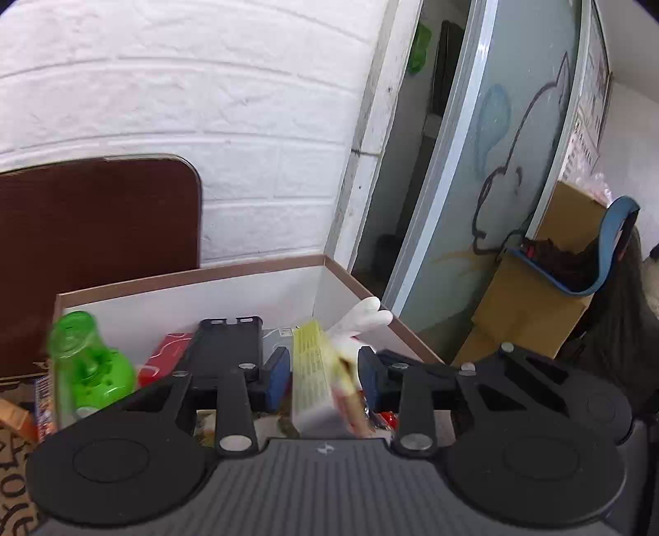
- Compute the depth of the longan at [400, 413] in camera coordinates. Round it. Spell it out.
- not found
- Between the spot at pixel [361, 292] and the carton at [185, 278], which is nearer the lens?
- the carton at [185, 278]
